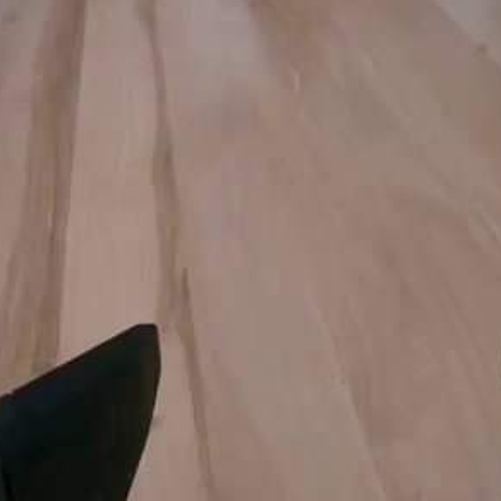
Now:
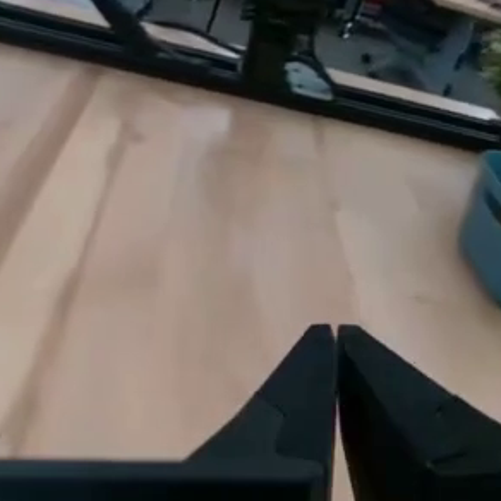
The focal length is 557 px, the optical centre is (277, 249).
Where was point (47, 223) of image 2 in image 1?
[104, 98]
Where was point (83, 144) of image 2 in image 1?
[105, 10]
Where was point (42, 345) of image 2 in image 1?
[161, 221]
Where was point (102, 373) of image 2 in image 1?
[245, 229]
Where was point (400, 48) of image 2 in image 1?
out of view
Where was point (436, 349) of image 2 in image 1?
out of view
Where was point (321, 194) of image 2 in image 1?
out of view
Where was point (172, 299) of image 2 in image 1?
[287, 129]
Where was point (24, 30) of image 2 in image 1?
out of view
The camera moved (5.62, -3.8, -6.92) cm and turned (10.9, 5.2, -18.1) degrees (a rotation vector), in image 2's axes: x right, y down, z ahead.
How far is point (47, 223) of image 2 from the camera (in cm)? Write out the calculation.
Match in image 1: (104, 98)
Lens distortion: small
Without the rotation = (104, 98) rotated by (-10.9, -5.2, 18.1) degrees = (95, 150)
Parallax in y = 150 − 223 = -73 px
Pixels from centre = 150 − 249 = -99 px
Depth = (focal length × move down − pixels from centre × move ahead) ÷ parallax = (557 × (-3.8) − (-99) × (-6.92)) ÷ (-73) = (-2116.6 − 685.08) ÷ (-73) = -2801.68 ÷ (-73) = 38.4 cm
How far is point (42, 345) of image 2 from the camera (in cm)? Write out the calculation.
Match in image 1: (161, 221)
Lens distortion: small
Without the rotation = (161, 221) rotated by (-10.9, -5.2, 18.1) degrees = (106, 282)
Parallax in x = 106 − 42 = 64 px
Pixels from centre = 106 − 277 = -171 px
Depth = (focal length × move right − pixels from centre × move ahead) ÷ parallax = (557 × 5.62 − (-171) × (-6.92)) ÷ 64 = (3130.34 − 1183.32) ÷ 64 = 1947.02 ÷ 64 = 30.4 cm
